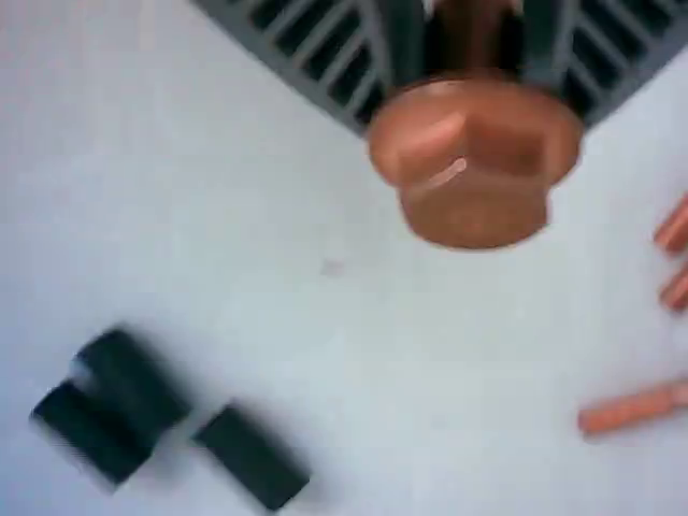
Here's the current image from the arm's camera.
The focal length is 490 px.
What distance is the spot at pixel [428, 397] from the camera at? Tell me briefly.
Maybe 0.286 metres.
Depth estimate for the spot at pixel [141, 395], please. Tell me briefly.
About 0.255 metres from the camera.
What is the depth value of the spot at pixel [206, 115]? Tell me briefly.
Approximately 0.285 metres.
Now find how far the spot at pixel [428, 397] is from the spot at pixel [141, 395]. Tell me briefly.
Looks like 0.159 metres.
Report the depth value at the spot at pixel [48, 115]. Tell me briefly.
About 0.271 metres from the camera.
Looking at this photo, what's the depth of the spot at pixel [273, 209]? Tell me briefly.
It's about 0.285 metres away.
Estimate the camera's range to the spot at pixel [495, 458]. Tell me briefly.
0.288 metres, roughly.
